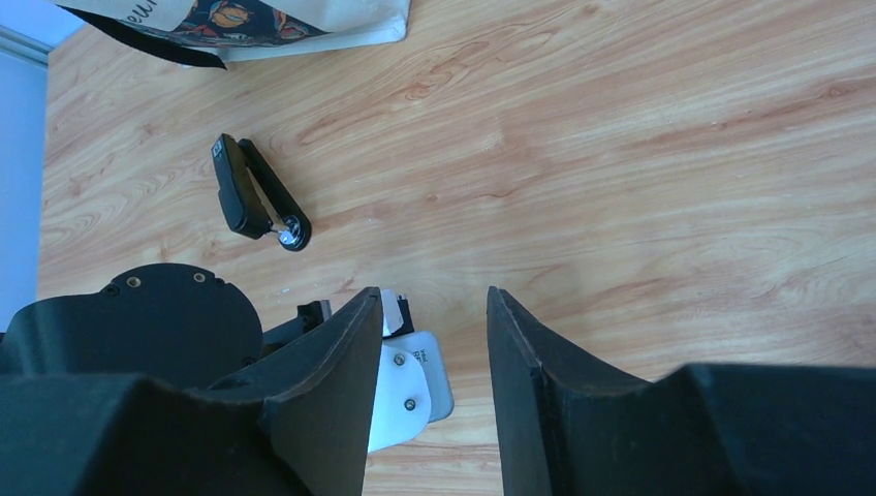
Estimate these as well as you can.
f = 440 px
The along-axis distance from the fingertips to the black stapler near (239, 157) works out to 0.265 meters.
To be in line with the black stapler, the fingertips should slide 0.188 meters to the left.
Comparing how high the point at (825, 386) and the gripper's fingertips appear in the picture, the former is lower.
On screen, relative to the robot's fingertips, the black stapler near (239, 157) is higher.
